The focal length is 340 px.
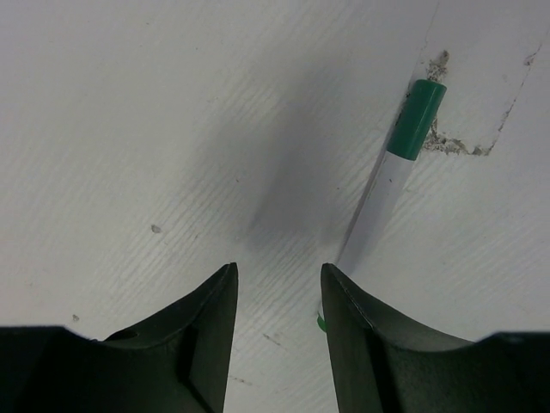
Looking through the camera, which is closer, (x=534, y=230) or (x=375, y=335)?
(x=375, y=335)

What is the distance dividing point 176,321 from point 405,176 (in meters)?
0.115

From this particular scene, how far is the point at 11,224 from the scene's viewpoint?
0.163 m

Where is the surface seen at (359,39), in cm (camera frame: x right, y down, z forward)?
(3.1, -6.9, 13.4)

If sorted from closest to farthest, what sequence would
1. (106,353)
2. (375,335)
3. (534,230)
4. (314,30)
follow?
1. (106,353)
2. (375,335)
3. (314,30)
4. (534,230)

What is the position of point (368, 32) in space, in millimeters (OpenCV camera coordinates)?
(34, -71, 133)

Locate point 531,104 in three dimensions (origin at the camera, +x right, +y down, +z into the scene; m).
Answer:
(0.104, -0.045, 0.140)

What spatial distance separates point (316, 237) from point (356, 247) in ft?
0.065

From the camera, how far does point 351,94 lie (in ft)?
0.462

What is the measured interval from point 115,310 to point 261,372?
0.282 feet

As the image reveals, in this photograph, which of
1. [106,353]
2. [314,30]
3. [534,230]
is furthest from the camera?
[534,230]

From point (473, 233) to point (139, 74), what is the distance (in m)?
0.165

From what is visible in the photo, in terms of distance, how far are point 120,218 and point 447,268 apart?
16.0cm

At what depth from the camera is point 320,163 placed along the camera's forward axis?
0.150 meters

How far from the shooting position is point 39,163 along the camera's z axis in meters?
0.153

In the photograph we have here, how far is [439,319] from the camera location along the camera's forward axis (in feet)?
0.567

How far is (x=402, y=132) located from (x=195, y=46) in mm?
92

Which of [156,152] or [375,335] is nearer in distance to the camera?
[375,335]

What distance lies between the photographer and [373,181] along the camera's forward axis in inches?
5.99

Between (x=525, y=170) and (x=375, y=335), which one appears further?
(x=525, y=170)

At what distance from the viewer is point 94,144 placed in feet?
0.493

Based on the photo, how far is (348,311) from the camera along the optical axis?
9.3 cm

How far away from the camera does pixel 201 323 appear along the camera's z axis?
8.3 cm
